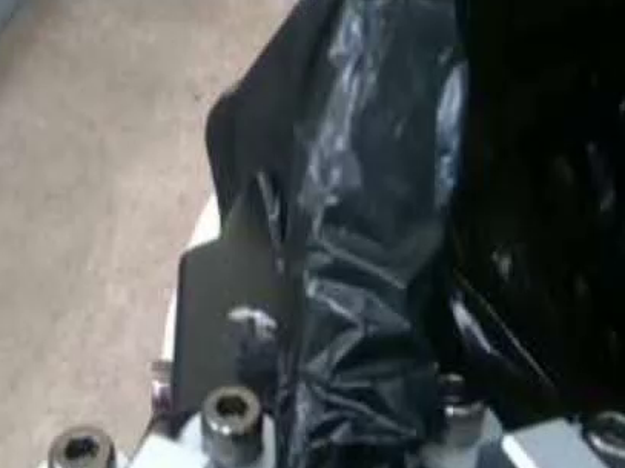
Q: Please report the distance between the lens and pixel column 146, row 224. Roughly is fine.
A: Approximately 70 centimeters
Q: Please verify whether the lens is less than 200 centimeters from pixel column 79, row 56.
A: Yep
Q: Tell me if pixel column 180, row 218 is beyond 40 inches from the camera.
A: Nope
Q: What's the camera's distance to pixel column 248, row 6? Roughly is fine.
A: Approximately 94 centimeters
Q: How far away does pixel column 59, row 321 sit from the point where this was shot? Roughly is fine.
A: Approximately 63 centimeters
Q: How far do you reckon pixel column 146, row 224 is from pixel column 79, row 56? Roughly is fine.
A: Approximately 27 centimeters
